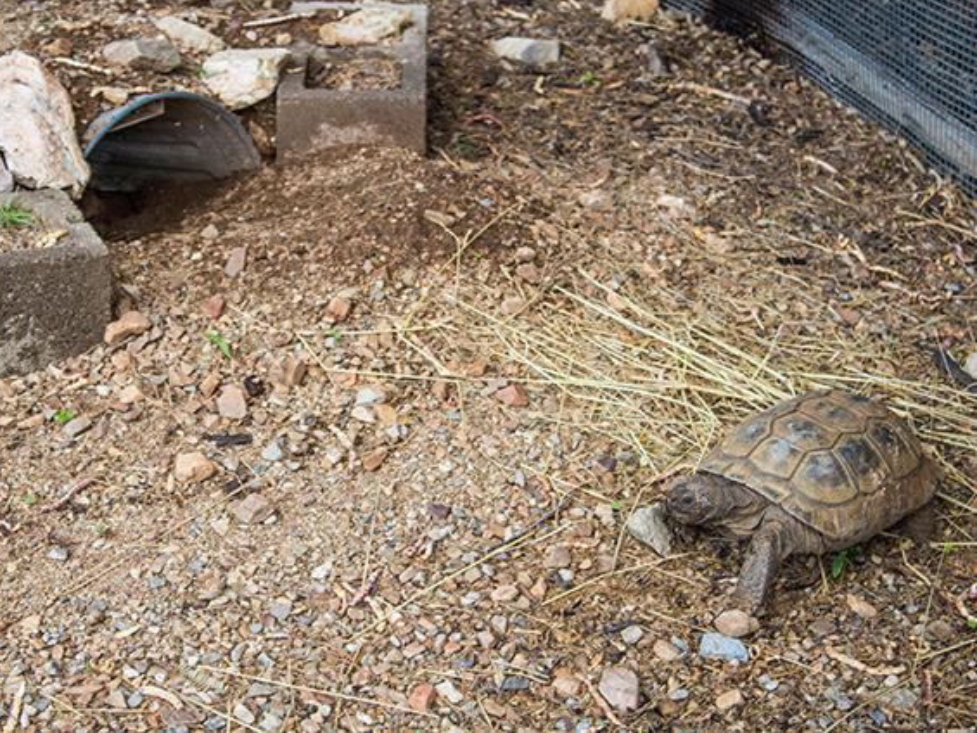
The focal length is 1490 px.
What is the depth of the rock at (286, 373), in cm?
456.6
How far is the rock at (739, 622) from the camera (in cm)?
373.2
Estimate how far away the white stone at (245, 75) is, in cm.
560.2
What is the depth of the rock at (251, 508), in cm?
410.0
